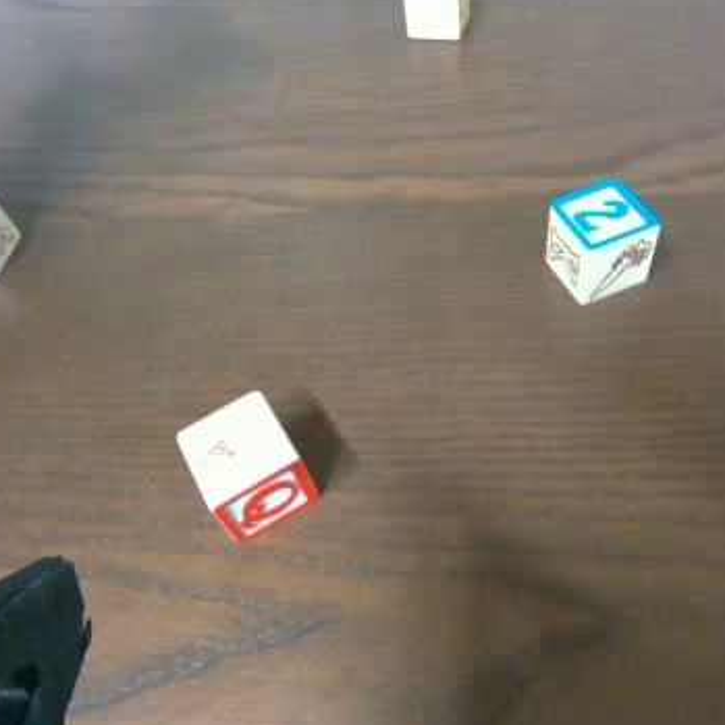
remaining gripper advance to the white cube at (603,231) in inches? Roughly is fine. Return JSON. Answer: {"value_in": 6}
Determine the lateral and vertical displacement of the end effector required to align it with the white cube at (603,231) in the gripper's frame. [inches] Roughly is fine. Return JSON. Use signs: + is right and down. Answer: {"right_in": 3, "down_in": -1}
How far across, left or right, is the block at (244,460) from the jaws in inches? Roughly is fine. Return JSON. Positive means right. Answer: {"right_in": -2}
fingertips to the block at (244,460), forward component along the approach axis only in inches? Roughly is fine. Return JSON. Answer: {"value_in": 4}
